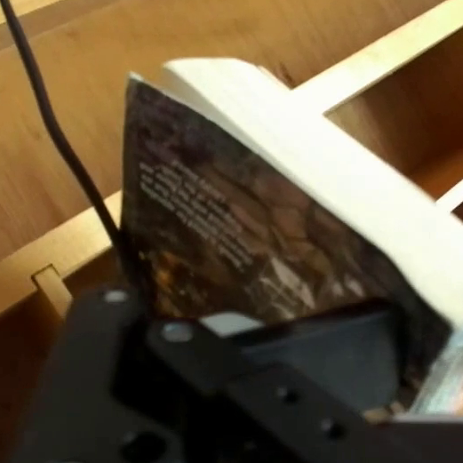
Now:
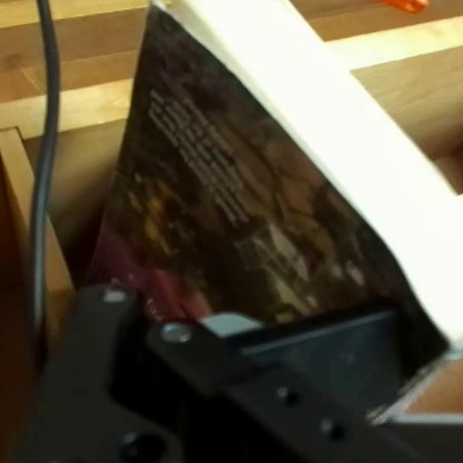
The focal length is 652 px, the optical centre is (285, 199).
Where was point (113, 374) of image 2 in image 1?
on the gripper
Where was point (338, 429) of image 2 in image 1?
on the gripper
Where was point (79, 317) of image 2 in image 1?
on the gripper
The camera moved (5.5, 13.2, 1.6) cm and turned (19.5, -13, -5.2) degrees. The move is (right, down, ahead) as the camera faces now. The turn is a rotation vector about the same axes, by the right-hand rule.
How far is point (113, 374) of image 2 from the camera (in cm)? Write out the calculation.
Same point in image 1: it moves with the camera, so can't triangulate
Depth ≈ 10.3 cm
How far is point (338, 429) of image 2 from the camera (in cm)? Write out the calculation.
Same point in image 1: it moves with the camera, so can't triangulate
Depth ≈ 8.6 cm
